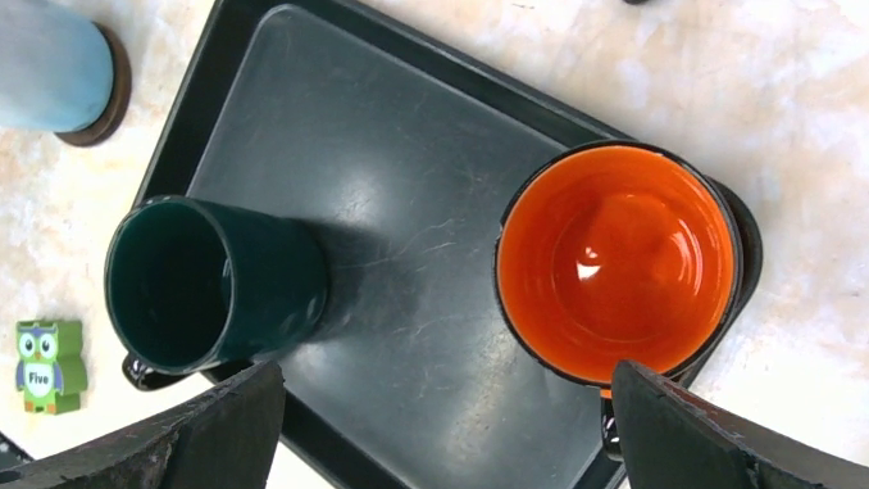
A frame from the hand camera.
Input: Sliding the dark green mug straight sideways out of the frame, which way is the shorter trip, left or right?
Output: left
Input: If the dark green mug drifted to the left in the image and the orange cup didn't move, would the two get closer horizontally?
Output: no
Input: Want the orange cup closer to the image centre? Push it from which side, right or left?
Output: right
